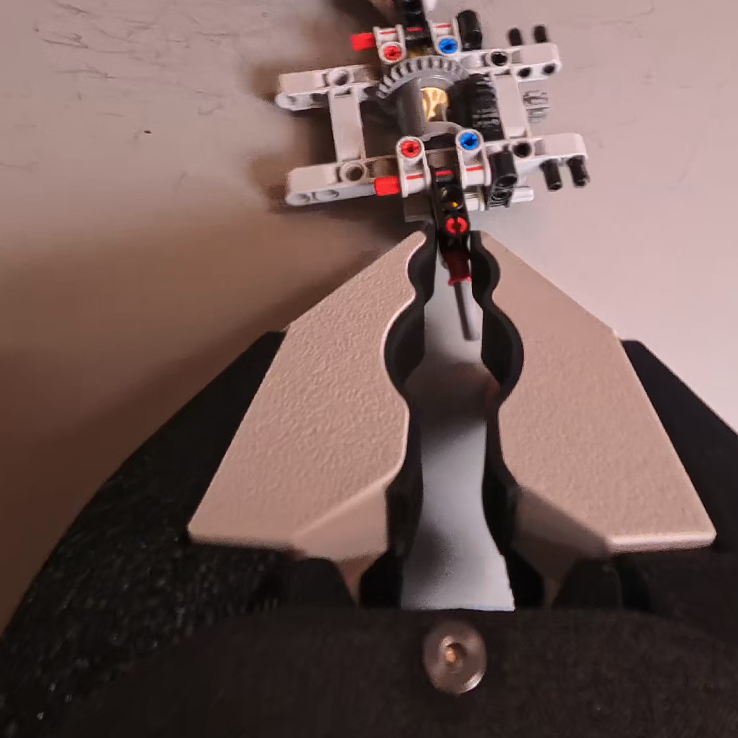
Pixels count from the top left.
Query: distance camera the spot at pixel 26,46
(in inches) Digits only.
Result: 6.4
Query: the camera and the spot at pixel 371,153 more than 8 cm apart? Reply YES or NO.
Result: YES
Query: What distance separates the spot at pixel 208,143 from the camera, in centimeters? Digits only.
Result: 16.1
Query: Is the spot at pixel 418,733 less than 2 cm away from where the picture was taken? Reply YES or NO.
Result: NO
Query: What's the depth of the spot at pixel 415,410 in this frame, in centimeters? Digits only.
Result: 15.4
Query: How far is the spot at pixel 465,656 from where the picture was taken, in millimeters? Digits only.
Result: 57
